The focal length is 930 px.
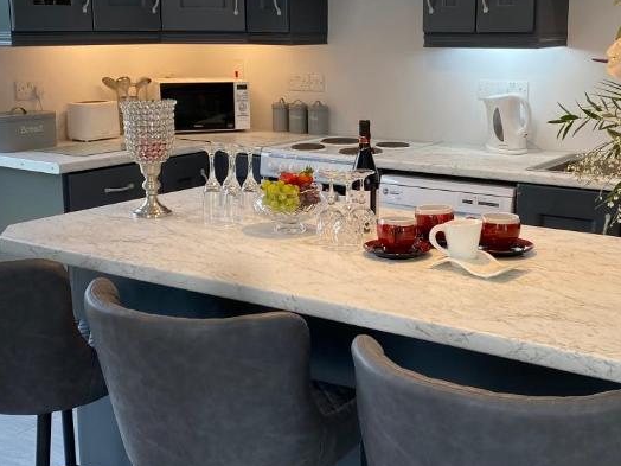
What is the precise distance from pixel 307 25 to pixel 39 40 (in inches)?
54.1

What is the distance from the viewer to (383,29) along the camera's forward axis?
191 inches

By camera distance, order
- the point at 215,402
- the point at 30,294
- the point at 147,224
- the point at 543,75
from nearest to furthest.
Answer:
the point at 215,402
the point at 30,294
the point at 147,224
the point at 543,75

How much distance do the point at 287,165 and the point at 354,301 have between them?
8.70ft

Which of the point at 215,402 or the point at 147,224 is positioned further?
the point at 147,224

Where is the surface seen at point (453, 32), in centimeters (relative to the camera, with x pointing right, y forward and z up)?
(65, 422, 91)

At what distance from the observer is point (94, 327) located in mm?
1906

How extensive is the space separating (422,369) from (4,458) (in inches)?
76.2

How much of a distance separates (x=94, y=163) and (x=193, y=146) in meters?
0.56

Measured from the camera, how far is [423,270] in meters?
2.18

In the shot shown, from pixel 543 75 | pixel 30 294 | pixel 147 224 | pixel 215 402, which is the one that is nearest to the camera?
pixel 215 402

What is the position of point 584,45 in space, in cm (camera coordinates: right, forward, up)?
(127, 426, 87)

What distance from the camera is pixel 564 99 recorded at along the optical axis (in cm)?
436

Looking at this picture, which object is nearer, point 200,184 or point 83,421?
point 83,421

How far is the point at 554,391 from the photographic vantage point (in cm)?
195

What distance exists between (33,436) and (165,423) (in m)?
1.96

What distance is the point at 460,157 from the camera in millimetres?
4227

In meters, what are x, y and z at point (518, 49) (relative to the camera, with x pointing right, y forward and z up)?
(0.97, 4.31, 0.86)

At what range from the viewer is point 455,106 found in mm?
4684

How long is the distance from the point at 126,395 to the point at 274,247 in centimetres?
65

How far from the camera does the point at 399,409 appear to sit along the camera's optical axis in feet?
4.89

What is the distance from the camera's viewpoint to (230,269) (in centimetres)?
220
